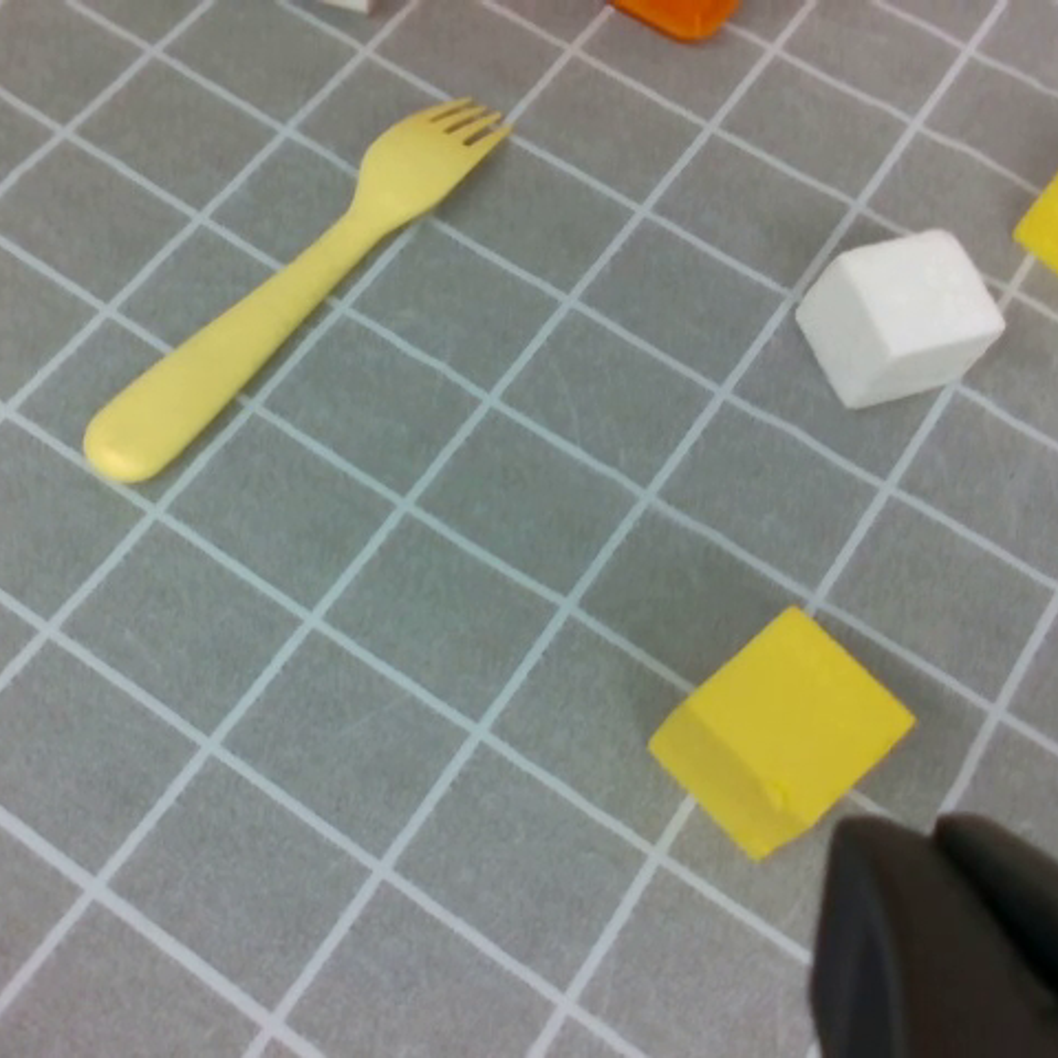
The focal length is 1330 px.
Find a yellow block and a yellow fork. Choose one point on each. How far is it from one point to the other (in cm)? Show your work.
Yellow block: pixel (787, 726), depth ≈ 30.4 cm
Yellow fork: pixel (417, 164), depth ≈ 40.0 cm
Gap across the image ≈ 17.6 cm
Depth gap = 40.0 - 30.4 = 9.6 cm
Straight-line distance = sqrt(gap across the image^2 + depth gap^2) = sqrt(17.6^2 + 9.6^2) = 20.0 cm
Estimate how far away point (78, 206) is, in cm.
40.2
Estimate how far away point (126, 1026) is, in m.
0.30
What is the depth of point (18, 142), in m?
0.41
